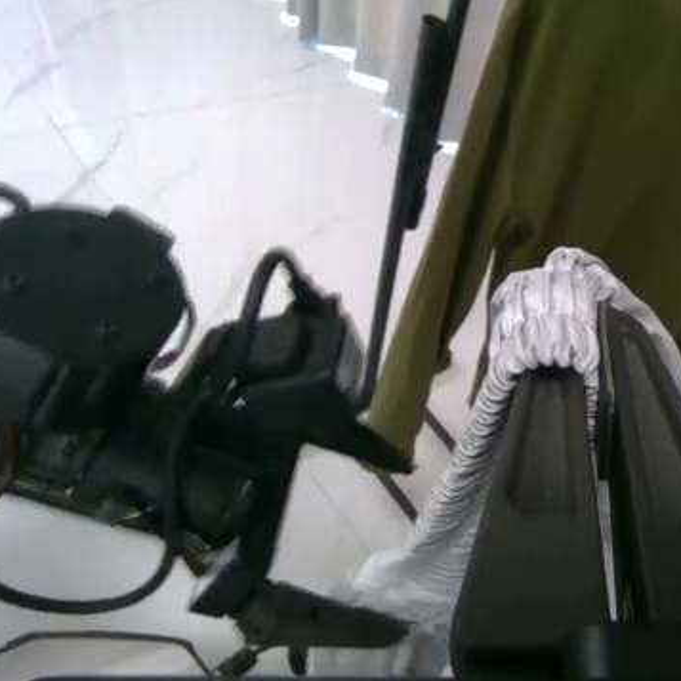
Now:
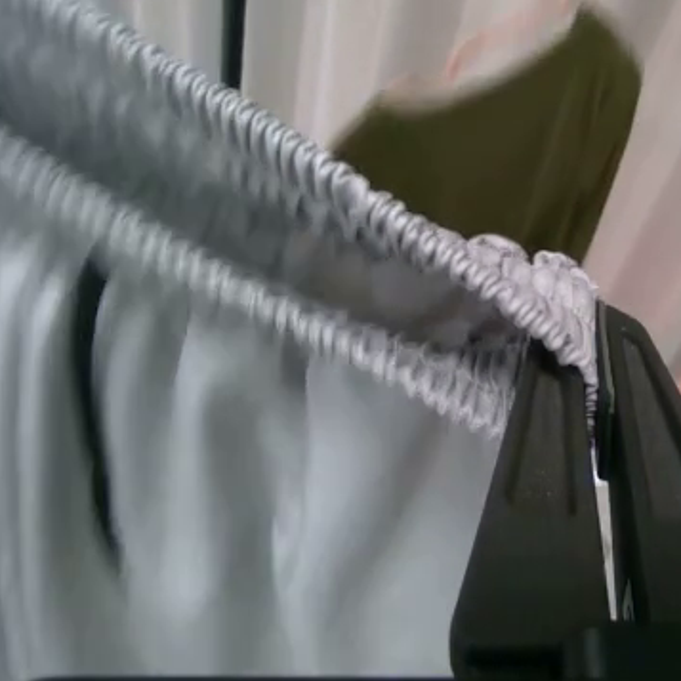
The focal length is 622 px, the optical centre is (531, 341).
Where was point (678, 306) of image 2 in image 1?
out of view
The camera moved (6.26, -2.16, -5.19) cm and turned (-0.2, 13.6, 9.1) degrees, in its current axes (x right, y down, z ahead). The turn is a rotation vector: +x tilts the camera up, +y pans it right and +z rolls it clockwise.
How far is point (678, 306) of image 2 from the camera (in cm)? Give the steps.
In image 1: out of view, so can't triangulate
Depth ≈ 125.6 cm
